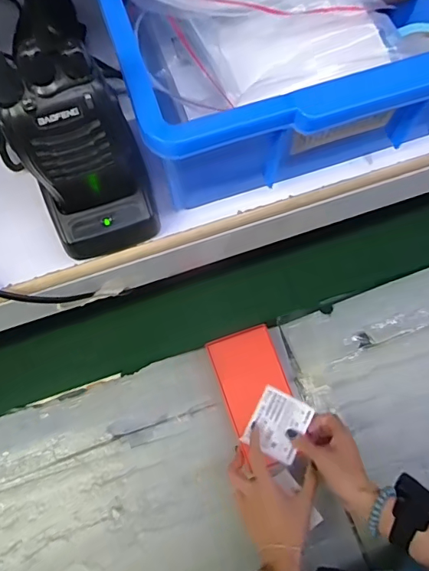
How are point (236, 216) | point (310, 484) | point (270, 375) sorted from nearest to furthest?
1. point (236, 216)
2. point (310, 484)
3. point (270, 375)

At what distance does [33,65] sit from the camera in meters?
0.198

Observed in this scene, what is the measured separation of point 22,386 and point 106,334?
178 millimetres

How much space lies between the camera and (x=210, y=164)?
0.301 metres

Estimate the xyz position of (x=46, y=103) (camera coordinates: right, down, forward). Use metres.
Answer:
(-0.075, -0.081, 0.203)

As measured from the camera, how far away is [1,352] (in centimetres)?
78.4

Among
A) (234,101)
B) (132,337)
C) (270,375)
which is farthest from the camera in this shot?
(132,337)

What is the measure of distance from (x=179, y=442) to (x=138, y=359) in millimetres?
292

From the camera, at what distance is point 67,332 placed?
0.861m

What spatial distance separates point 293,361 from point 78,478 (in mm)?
354

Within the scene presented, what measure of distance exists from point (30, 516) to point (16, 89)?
0.609 meters

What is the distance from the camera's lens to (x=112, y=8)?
0.802 ft

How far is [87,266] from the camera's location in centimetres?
30.5

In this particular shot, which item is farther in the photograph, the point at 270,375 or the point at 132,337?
the point at 132,337

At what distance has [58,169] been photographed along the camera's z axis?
0.767ft

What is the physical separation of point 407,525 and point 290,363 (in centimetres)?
27.0

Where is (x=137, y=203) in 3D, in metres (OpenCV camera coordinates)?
(-0.048, -0.051, 0.283)

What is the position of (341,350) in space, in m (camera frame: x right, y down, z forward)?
(0.196, 0.101, 0.703)

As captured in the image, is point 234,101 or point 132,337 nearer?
point 234,101

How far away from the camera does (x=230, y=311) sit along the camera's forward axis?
939 mm

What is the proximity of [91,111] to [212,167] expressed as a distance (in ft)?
0.350

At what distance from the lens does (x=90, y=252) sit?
292mm

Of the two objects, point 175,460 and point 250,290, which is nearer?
point 175,460
